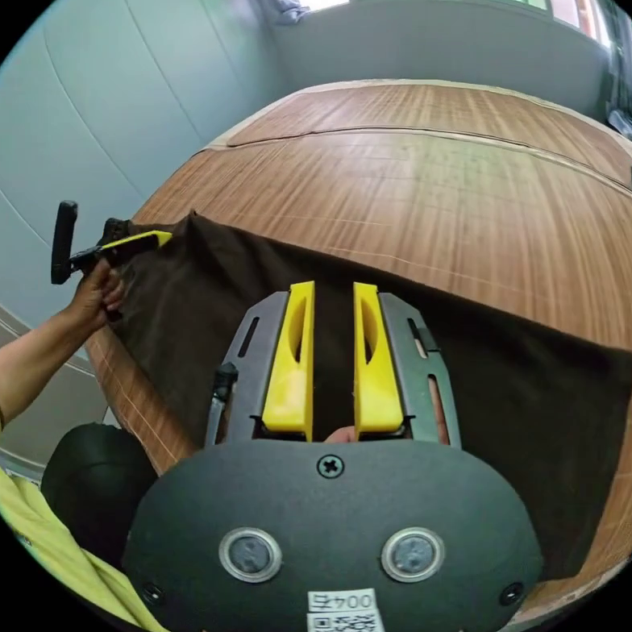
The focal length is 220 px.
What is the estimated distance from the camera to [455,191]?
1.004ft

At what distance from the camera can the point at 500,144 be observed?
10.92 inches

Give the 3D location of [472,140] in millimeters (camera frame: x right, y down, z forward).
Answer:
(329, -365, 308)

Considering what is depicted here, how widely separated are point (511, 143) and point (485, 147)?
0.071 meters

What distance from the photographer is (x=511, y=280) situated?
0.238 metres

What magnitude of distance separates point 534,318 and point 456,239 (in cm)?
16.5

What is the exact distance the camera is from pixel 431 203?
0.321m

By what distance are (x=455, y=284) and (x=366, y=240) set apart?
6.30 inches

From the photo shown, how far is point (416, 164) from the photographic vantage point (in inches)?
13.93

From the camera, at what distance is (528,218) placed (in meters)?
0.236

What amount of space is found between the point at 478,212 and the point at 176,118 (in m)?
2.399

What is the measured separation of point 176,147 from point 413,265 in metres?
2.204

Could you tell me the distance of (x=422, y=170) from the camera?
344 mm

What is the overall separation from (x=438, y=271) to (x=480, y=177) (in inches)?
8.60

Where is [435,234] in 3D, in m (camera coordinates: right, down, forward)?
(0.188, -0.127, 0.306)

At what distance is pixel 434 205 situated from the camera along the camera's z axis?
1.043 feet

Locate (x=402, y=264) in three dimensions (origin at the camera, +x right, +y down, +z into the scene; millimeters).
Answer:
(132, -78, 319)

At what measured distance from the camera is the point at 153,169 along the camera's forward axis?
127.4cm
